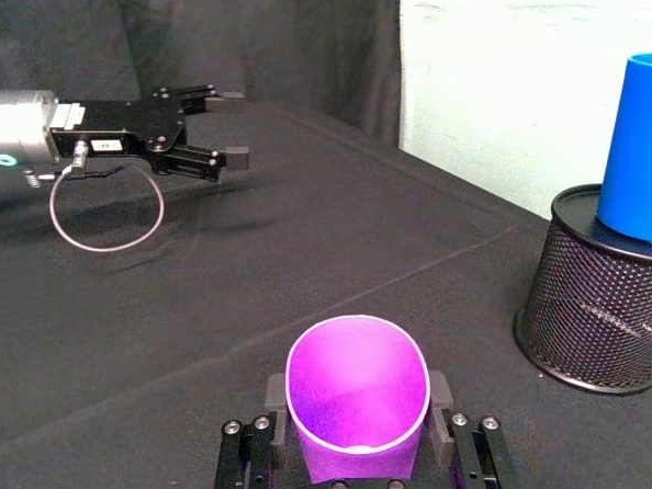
### How much distance separates the camera from the surface at (542, 240)? Tell me briefly.
Depth: 0.398 m.

### From the camera, how far is the surface at (627, 292)? Tell me briefly.
About 0.218 m.

### Say how far the surface at (542, 240) is from the surface at (177, 393). Tell me briefly.
0.335 m

### Identify the one closer to the camera: the surface at (335, 137) or the surface at (235, 367). Tell me briefly.
The surface at (235, 367), it seems.

### Answer this for the image: the surface at (177, 393) closer to the camera than the surface at (266, 122)? Reply YES or NO.
YES

### Depth to the surface at (537, 321), please. Answer in a sentence.
I'd estimate 0.271 m.

### What's the distance between the surface at (235, 367) and the surface at (266, 122)? Tell me briefly.
Roughly 0.533 m.

